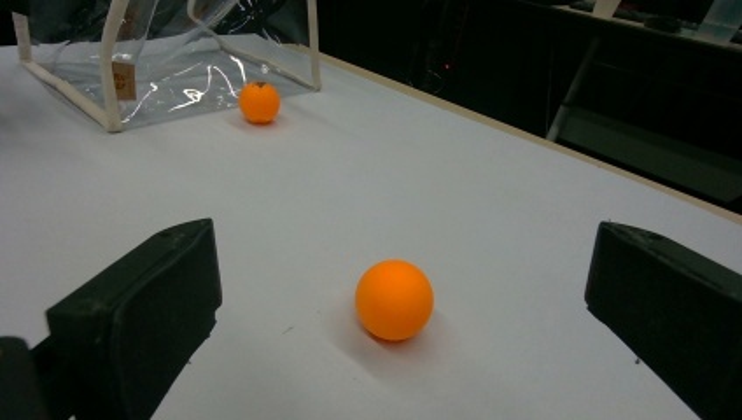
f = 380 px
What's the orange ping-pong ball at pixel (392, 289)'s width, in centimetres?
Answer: 3.8 centimetres
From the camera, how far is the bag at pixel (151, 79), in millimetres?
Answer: 439 millimetres
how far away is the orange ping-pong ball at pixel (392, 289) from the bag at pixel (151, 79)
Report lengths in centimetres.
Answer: 41.6 centimetres
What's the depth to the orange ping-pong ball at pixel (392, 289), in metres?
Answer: 0.180 metres
